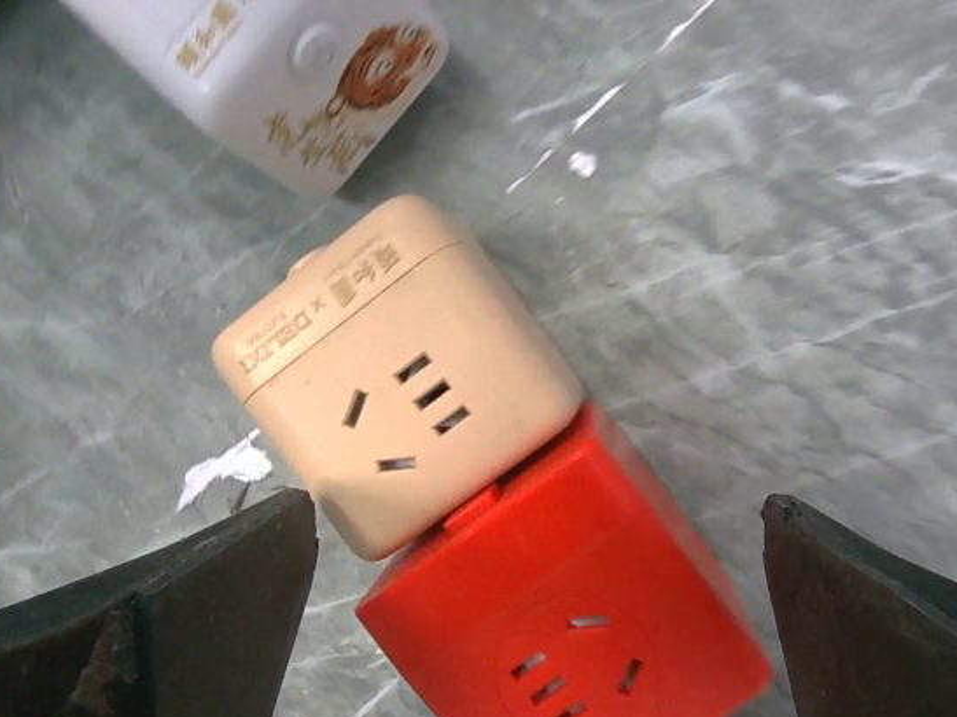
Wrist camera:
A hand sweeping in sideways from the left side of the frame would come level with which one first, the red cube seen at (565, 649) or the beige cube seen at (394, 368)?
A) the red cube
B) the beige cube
B
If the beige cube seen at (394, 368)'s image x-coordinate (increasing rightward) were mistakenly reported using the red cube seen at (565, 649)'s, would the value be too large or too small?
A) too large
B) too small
A
